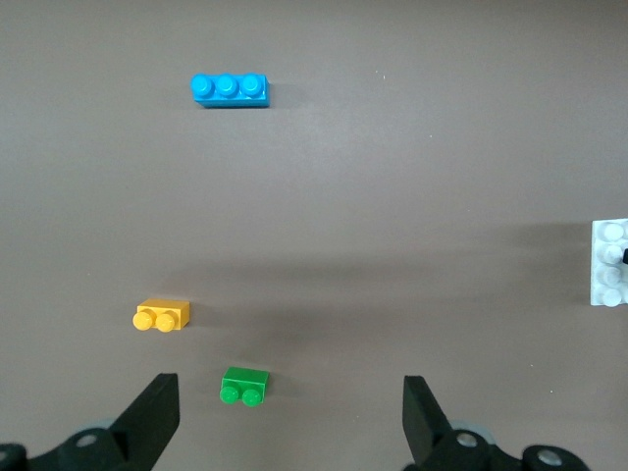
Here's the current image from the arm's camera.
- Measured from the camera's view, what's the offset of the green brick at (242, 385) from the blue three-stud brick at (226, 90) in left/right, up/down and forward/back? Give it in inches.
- right: 0.3 inches, down: 15.7 inches, forward: 2.5 inches
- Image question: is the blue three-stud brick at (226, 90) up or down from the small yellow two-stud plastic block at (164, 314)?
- up
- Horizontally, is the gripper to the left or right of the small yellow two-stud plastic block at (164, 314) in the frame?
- right
